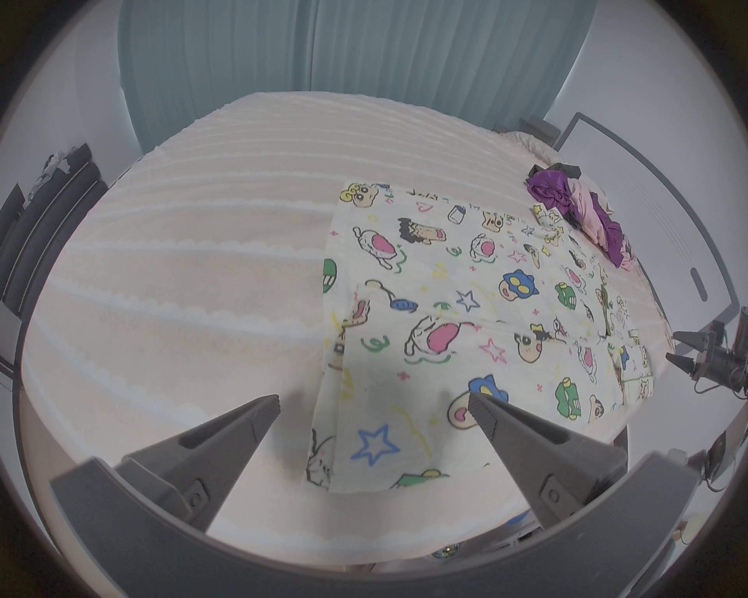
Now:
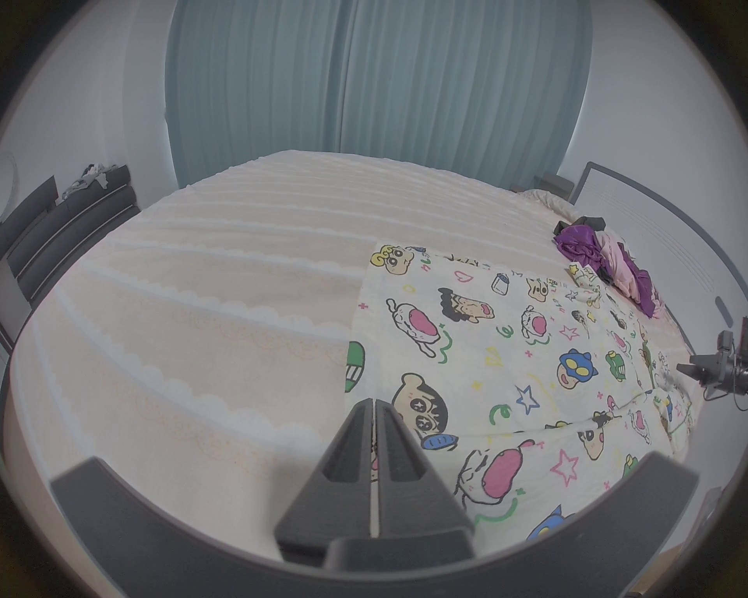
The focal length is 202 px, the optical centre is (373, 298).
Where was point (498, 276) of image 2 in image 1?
[455, 207]
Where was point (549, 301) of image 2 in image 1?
[503, 232]
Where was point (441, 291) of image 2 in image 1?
[400, 220]
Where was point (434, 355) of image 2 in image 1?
[391, 267]
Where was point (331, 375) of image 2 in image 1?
[311, 284]
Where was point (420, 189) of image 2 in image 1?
[393, 128]
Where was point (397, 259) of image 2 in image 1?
[364, 195]
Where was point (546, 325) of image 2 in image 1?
[494, 249]
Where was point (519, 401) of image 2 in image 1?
[459, 301]
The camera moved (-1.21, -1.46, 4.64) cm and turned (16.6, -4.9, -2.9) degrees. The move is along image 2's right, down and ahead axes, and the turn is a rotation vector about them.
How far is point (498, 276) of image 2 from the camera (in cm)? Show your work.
Match in image 1: (455, 207)
Lens distortion: too large to triangulate
Depth by eye ≈ 22.7 cm
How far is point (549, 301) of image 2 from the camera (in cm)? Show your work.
Match in image 1: (503, 232)
Lens distortion: too large to triangulate
Depth by eye ≈ 21.5 cm
